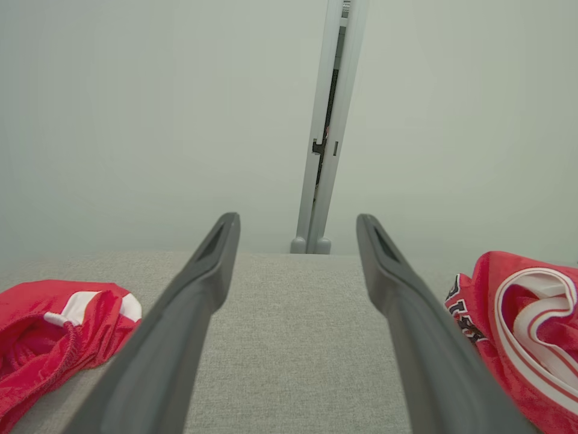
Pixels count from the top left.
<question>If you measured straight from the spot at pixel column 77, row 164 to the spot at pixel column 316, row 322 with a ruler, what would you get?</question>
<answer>Somewhere around 61.4 centimetres.</answer>
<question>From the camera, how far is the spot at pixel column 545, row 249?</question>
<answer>It's about 91.7 centimetres away.</answer>
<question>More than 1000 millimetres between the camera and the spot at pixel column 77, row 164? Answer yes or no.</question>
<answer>no</answer>
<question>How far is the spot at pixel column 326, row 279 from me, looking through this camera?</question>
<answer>Somewhere near 40.6 centimetres.</answer>
